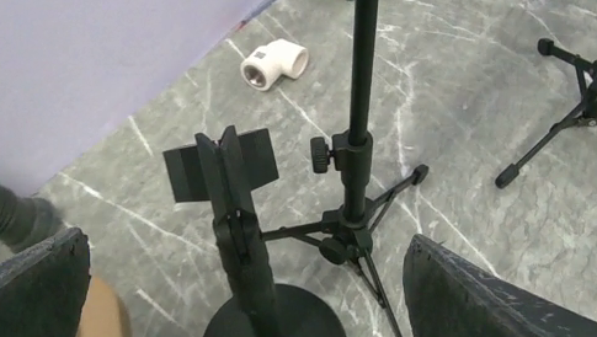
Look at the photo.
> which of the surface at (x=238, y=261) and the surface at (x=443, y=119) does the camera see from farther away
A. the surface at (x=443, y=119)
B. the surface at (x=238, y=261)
A.
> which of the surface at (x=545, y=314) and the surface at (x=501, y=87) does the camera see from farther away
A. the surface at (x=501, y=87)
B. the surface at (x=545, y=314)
A.
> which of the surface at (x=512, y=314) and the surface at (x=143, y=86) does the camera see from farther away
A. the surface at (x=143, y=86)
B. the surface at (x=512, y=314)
A.
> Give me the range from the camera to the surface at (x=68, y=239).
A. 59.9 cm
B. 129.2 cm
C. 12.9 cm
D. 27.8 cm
C.
